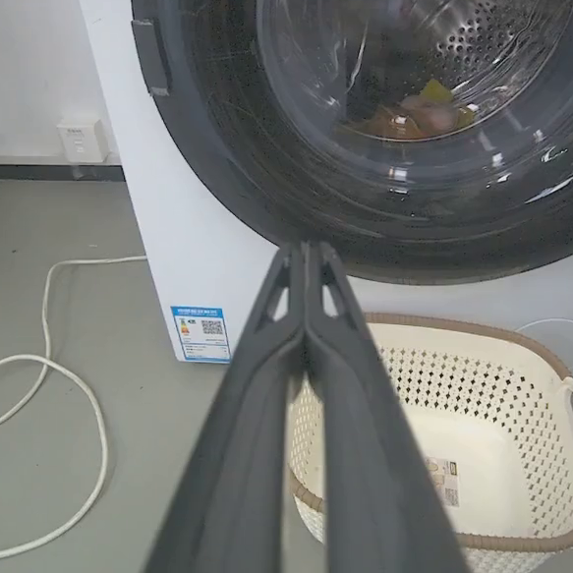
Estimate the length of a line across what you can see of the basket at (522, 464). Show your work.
Real size ≈ 24.6 cm
Opposite edges: (464, 323), (559, 552)
Apparent size = √((559 − 464)² + (552 − 323)²) = 248 px
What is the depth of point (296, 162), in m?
0.467
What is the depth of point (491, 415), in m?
0.612
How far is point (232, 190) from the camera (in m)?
0.469
